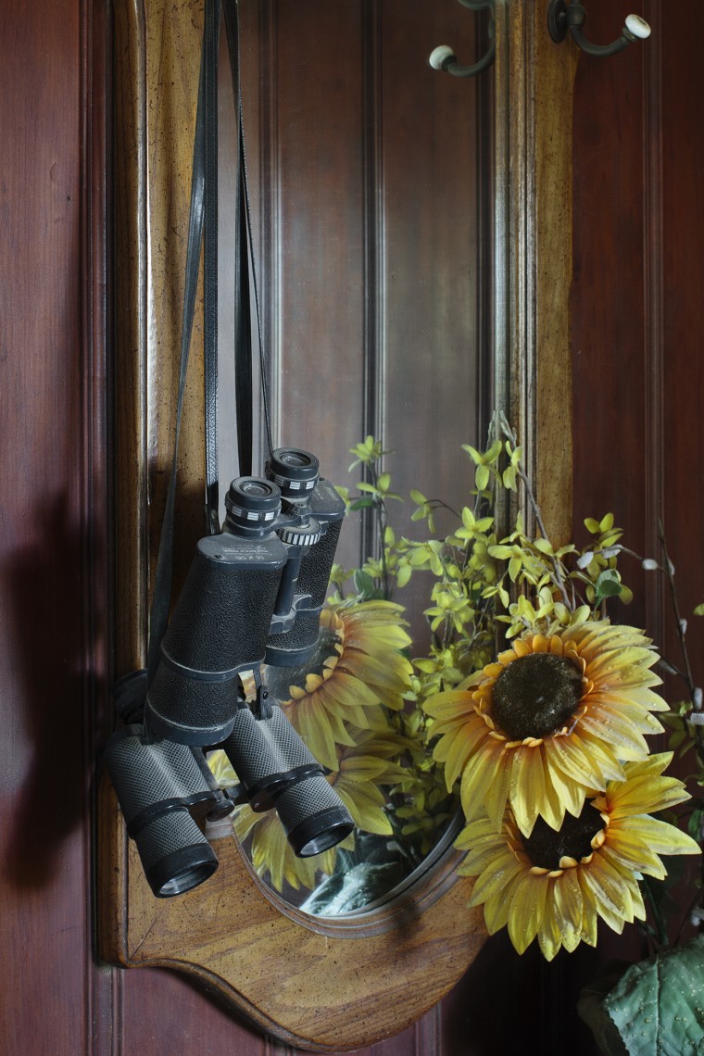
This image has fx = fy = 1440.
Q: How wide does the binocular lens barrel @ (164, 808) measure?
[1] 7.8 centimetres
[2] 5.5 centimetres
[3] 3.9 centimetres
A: [2]
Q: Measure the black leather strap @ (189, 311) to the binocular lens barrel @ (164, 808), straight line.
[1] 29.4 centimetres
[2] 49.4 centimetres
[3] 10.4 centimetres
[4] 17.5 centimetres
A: [1]
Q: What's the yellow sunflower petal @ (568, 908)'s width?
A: 1.9 centimetres
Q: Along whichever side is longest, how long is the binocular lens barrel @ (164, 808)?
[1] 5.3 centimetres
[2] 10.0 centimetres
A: [2]
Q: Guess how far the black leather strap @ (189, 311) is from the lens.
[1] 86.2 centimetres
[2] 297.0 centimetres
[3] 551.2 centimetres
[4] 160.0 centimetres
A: [1]
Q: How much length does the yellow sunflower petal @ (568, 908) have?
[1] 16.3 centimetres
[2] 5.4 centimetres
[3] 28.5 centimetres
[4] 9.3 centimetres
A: [2]
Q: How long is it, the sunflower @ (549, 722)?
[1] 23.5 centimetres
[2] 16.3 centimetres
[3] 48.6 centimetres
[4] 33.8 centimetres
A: [2]
